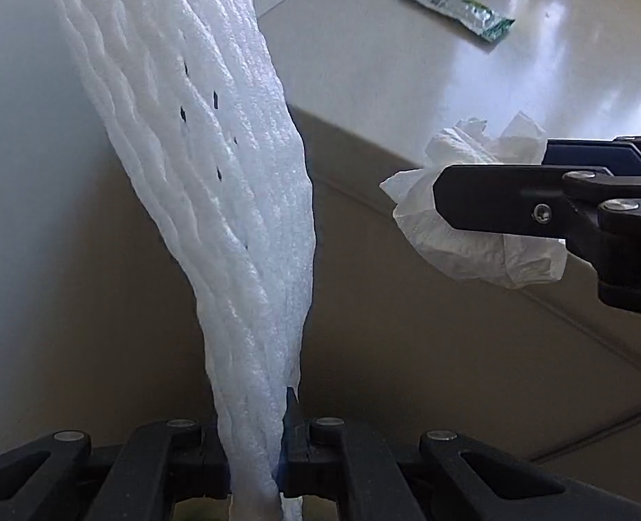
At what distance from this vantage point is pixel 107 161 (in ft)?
0.967

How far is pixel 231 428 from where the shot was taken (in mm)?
95

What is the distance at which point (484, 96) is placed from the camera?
289 mm

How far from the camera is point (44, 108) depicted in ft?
0.741

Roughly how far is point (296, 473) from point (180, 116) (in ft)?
0.228

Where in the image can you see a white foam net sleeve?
[182, 143]

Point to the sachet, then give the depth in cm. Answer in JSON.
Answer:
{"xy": [458, 7], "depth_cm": 33.9}

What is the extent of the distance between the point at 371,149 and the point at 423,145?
0.094ft

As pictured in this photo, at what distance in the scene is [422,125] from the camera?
26.9 centimetres

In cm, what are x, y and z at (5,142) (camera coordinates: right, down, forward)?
(-15.6, -6.2, 21.4)

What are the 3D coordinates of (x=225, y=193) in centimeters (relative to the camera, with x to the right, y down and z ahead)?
(-1.7, -1.2, 8.7)

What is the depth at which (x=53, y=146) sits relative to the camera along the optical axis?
0.806 feet

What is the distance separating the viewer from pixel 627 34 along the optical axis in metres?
0.376

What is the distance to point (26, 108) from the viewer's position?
0.215 m

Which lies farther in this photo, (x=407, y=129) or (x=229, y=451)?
(x=407, y=129)

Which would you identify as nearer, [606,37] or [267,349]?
[267,349]

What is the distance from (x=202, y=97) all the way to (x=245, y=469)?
0.072 m

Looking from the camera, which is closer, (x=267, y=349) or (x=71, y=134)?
(x=267, y=349)

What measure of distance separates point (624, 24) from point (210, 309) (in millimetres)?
495
